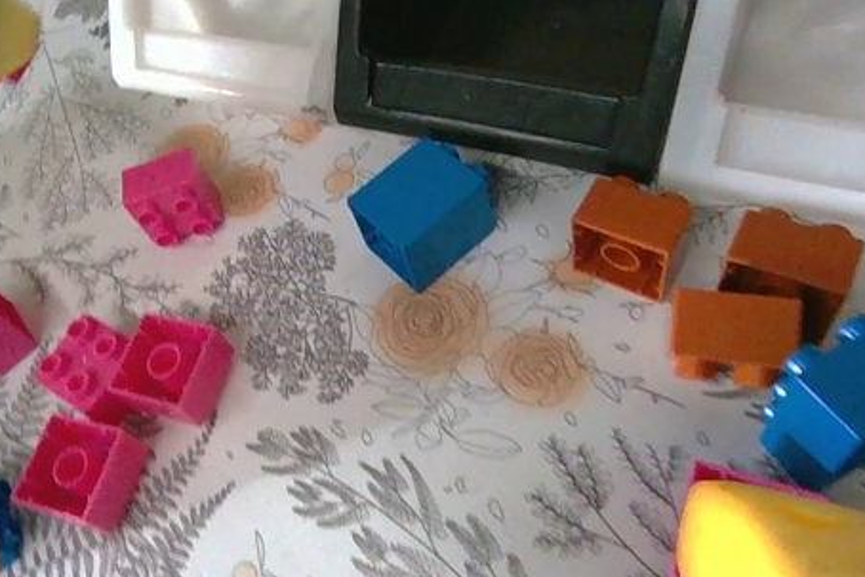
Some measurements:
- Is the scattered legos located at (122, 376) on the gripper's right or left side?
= left
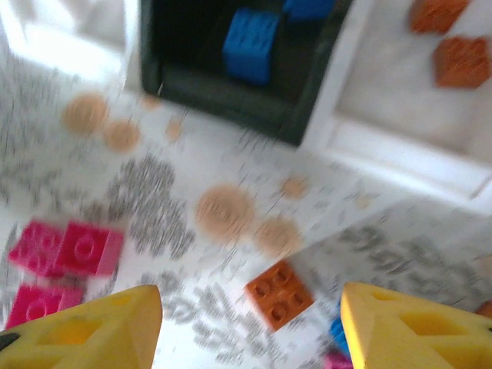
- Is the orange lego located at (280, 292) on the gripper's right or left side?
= right
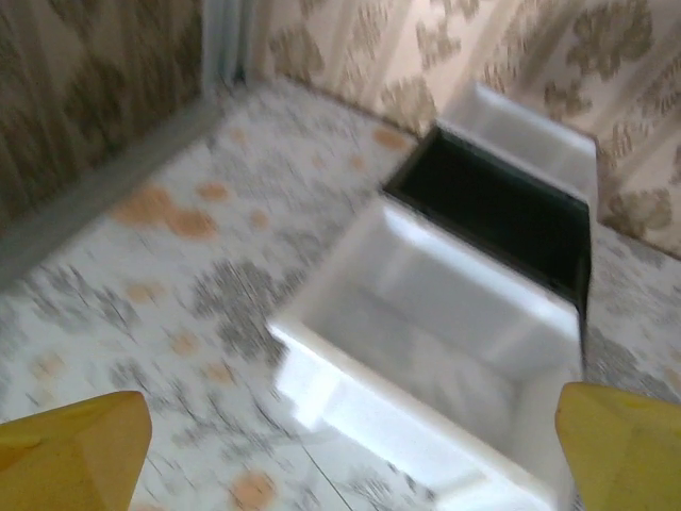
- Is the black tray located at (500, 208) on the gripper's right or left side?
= right
